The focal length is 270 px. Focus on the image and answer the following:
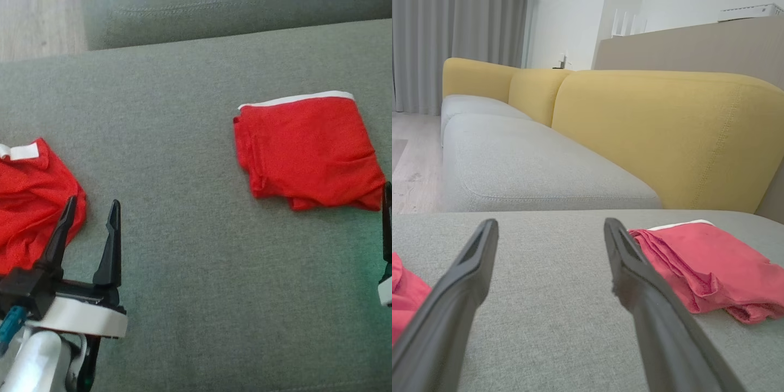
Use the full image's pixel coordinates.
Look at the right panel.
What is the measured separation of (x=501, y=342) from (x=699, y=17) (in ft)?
5.706

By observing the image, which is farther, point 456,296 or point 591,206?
point 591,206

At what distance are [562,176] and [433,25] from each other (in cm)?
325.6

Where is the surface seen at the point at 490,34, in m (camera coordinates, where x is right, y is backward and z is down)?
(-1.161, -3.095, -1.945)

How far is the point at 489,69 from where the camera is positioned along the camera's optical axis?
2449 mm

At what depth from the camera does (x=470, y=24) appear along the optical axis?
295.4 centimetres

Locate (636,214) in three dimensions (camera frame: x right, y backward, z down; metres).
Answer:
(0.086, -0.499, 0.034)

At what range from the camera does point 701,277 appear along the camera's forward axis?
10.30 inches

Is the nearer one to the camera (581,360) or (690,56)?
(581,360)

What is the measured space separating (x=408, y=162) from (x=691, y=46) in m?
1.595

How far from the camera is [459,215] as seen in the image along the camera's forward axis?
36.5cm

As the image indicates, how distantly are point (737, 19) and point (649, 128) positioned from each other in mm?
554

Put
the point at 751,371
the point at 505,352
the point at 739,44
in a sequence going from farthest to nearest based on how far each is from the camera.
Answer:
the point at 739,44 → the point at 751,371 → the point at 505,352

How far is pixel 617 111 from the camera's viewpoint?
1058mm

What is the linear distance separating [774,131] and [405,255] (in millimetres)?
893

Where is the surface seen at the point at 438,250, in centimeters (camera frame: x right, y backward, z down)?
(-16.1, -26.8, 6.0)

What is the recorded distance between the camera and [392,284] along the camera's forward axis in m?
0.191

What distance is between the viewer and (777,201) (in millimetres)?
875

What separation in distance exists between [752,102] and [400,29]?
3.486 m

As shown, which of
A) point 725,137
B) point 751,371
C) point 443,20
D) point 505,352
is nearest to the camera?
point 505,352

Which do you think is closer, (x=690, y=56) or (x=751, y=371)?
(x=751, y=371)

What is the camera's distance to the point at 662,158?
85.0 cm

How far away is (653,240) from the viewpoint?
12.43 inches
